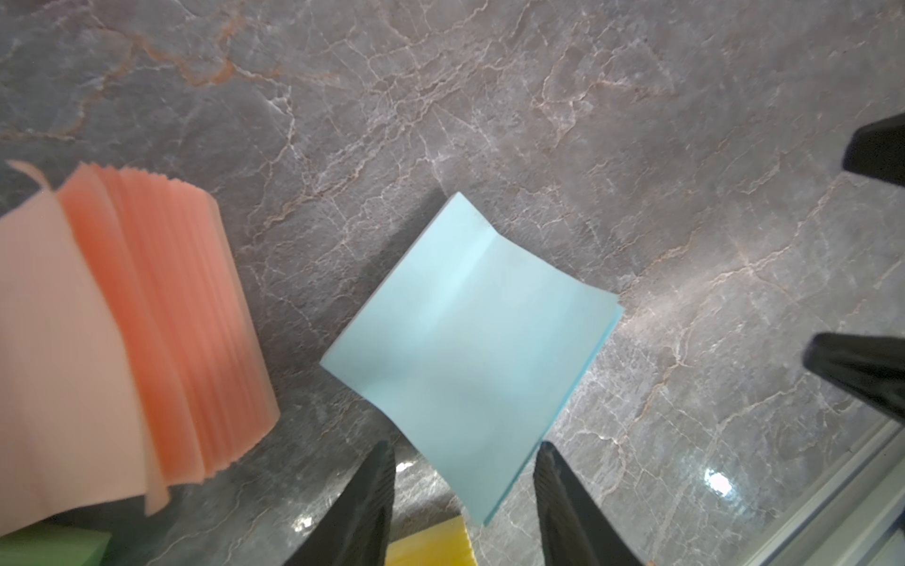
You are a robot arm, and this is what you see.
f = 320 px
Seen from the wrist camera, the blue page is offset from the fingertips by 0.4 cm right.
The approach depth from the fingertips to the blue page is about 3.4 cm.
In the wrist camera image, pointing straight at the blue page requires the gripper to move up.
